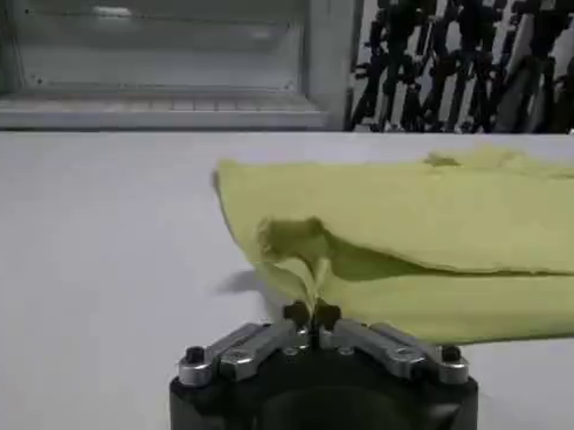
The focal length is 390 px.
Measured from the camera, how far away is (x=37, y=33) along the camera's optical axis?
1154 millimetres

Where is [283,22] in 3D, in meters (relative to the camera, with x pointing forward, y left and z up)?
(1.273, 0.012, 0.632)

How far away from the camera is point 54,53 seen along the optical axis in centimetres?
116.9

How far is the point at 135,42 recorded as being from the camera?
3.985 feet

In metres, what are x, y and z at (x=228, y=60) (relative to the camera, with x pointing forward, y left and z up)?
(1.229, 0.186, 0.491)

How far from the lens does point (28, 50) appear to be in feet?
3.743

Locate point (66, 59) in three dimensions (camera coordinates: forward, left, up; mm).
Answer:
(1149, 660, 465)

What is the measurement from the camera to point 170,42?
4.061 ft

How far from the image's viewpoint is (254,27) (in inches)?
49.85

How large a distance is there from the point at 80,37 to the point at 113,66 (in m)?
0.165

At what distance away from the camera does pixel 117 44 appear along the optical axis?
3.955 feet

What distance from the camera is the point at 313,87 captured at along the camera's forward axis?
1.075 m

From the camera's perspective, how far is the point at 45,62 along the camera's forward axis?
1.130 m

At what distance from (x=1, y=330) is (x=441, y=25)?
1.269m
